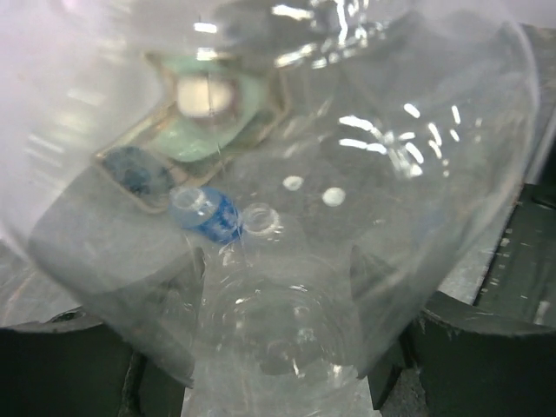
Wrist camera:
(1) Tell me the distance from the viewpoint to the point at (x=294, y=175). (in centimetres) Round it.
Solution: That's 66 centimetres.
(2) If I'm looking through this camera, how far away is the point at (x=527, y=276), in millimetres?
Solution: Roughly 417 millimetres from the viewpoint.
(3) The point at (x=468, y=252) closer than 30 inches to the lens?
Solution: Yes.
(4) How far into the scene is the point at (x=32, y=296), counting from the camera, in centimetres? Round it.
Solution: It's roughly 54 centimetres from the lens.
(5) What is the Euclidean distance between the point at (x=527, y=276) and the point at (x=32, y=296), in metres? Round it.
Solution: Roughly 0.71 metres.
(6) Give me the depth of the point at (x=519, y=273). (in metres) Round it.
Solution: The point at (x=519, y=273) sits about 0.42 metres away.
